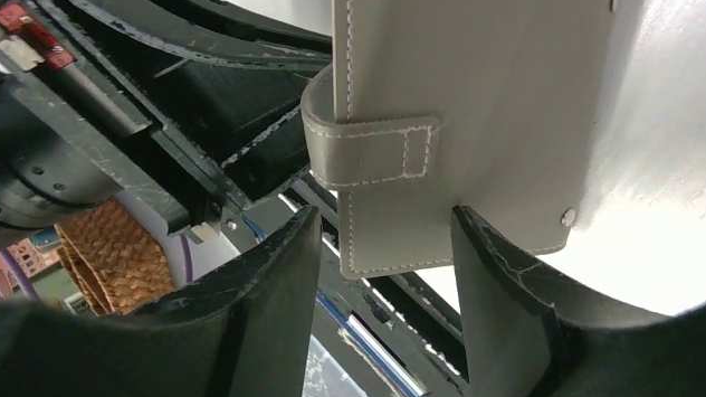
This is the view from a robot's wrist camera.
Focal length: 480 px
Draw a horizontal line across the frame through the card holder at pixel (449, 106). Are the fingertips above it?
no
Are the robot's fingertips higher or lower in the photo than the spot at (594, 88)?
lower
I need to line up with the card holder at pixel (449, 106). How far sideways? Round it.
0.02 metres to the right
